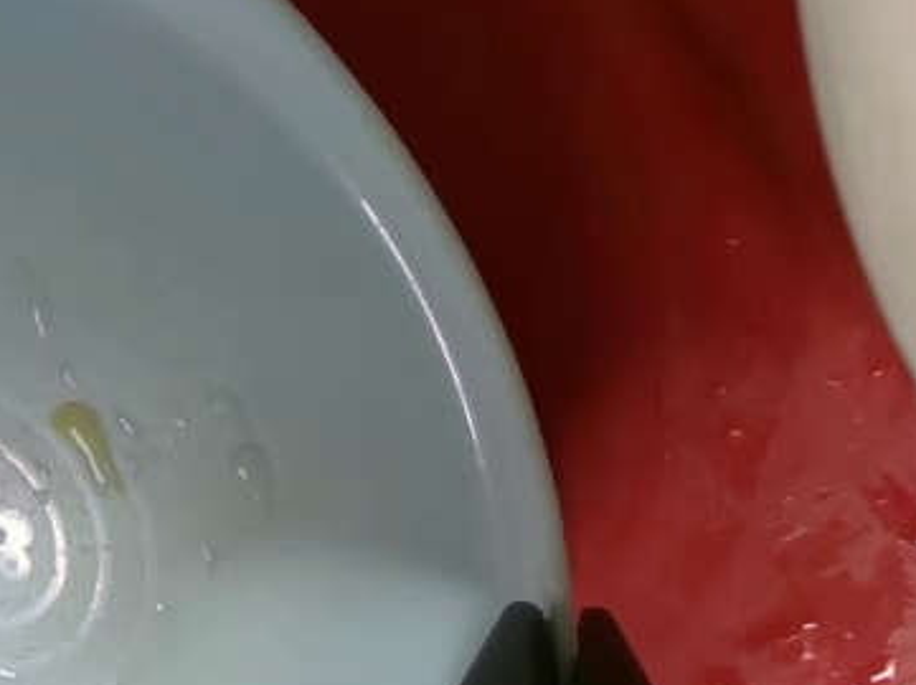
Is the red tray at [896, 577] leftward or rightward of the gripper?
Right
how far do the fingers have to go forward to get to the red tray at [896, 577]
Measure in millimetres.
10 mm
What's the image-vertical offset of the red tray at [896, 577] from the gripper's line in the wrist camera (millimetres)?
Up by 2 mm
